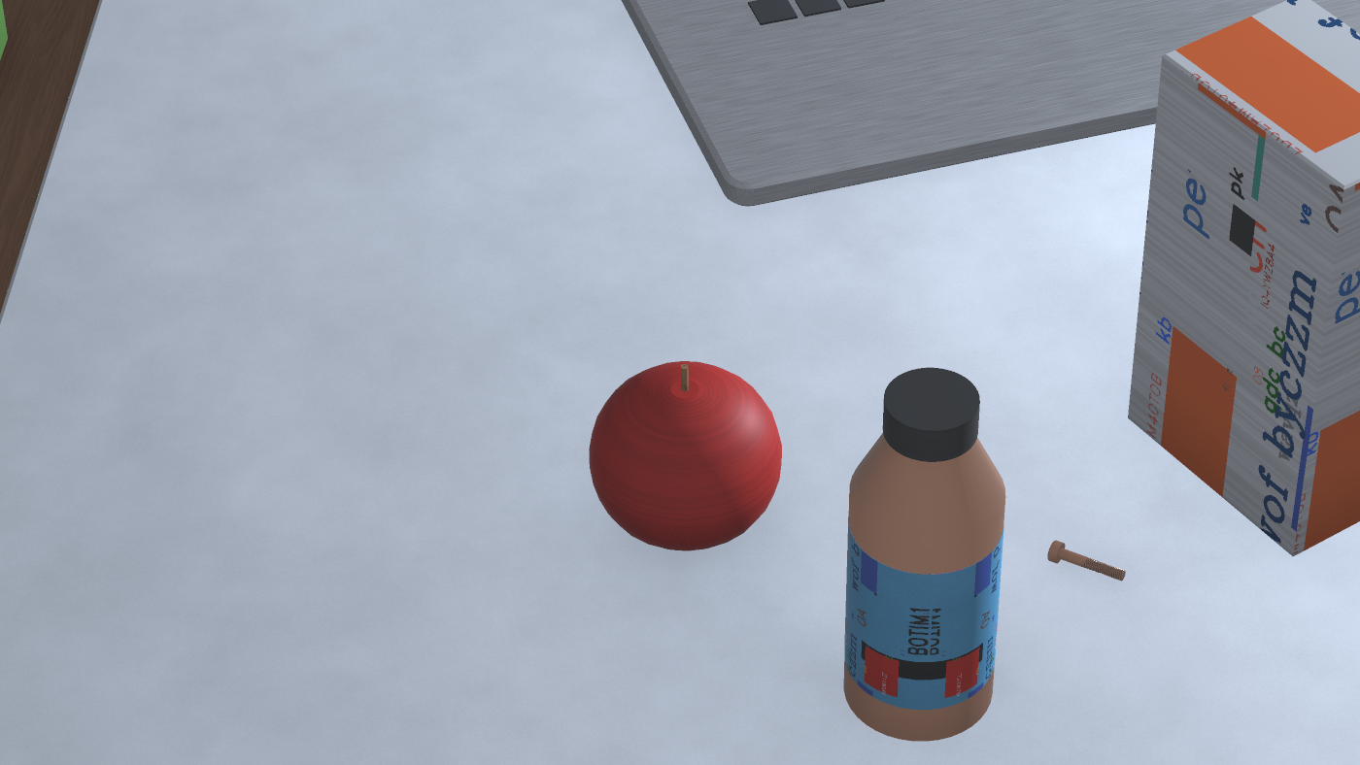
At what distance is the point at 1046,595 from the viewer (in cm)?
126.3

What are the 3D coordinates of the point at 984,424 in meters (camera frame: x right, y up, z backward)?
(0.110, -0.015, -1.330)

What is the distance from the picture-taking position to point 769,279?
1.393 m

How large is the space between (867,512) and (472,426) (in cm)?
21.9

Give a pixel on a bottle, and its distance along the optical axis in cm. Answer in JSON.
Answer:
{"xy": [924, 564], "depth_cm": 115.8}

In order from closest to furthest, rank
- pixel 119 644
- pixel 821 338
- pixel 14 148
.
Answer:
1. pixel 119 644
2. pixel 821 338
3. pixel 14 148

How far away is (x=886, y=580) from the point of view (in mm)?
1168

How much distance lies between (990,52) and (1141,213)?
0.105m

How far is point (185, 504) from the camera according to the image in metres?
1.301

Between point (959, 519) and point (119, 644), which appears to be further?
point (119, 644)

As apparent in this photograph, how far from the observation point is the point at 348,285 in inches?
54.82

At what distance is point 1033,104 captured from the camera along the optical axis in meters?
1.455

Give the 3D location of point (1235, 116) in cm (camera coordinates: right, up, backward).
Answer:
(18.2, 8.7, -120.3)

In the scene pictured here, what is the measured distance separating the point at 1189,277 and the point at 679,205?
244mm

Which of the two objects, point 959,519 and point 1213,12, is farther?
point 1213,12

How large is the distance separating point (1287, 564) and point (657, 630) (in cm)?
22.0

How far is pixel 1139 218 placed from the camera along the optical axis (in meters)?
1.419

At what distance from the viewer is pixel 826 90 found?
57.62 inches
